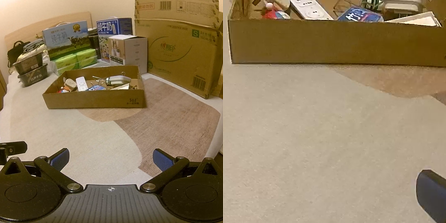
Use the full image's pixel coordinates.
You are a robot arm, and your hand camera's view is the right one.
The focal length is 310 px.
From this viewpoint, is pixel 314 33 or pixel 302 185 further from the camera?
pixel 314 33

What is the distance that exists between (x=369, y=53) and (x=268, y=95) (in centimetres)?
13.7

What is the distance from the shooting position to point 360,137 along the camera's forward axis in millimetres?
317

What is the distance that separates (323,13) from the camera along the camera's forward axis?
0.447 meters

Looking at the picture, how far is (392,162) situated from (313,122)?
0.300 ft

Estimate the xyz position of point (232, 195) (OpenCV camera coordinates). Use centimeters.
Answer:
(-8.8, 7.4, 25.2)

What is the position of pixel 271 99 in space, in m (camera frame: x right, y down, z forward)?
(-0.070, -0.013, 0.337)

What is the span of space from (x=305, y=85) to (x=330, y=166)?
0.112 metres

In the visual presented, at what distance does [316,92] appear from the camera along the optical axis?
0.353 metres

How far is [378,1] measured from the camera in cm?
48.2

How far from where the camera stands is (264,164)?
0.279 m

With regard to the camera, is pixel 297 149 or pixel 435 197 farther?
pixel 297 149

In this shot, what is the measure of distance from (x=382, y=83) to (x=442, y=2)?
0.712ft

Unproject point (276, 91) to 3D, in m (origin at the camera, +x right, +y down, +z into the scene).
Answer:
(-0.065, -0.022, 0.346)

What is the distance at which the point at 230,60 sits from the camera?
0.375m

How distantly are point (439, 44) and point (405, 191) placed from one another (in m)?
0.207

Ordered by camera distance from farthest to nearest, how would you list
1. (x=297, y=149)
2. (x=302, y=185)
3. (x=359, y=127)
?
(x=359, y=127) → (x=297, y=149) → (x=302, y=185)

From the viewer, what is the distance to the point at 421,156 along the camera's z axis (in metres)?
0.308

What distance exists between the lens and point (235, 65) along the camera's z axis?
1.210ft

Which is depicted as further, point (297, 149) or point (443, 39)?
point (443, 39)

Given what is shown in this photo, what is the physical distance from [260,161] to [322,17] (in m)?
0.252

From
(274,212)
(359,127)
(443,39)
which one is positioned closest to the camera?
(274,212)

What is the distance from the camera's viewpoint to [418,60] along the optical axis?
1.321ft
